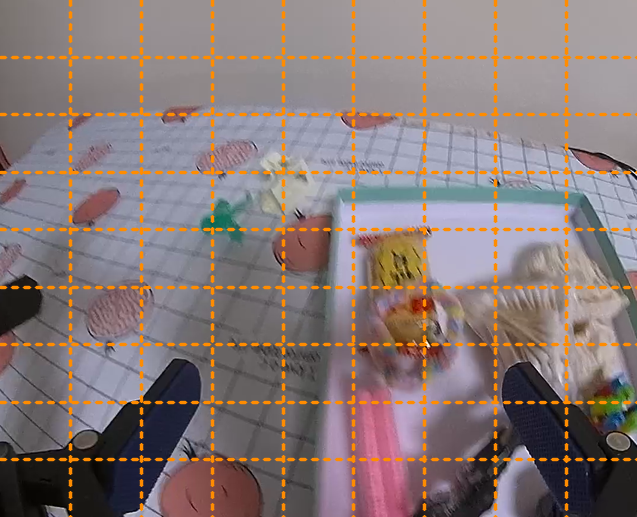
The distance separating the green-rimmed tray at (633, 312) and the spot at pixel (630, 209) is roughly 16.5 centimetres.
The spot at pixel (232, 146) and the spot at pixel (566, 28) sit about 43.0 centimetres from each other.
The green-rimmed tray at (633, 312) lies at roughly 19.0 centimetres from the camera.
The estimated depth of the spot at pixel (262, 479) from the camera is 19.0 centimetres.
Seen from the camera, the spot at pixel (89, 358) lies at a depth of 25.5 centimetres.
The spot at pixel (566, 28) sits 29.0 centimetres from the camera.
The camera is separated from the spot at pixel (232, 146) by 41.7 centimetres.
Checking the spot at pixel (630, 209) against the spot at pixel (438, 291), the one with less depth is the spot at pixel (438, 291).
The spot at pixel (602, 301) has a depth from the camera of 18.6 centimetres.
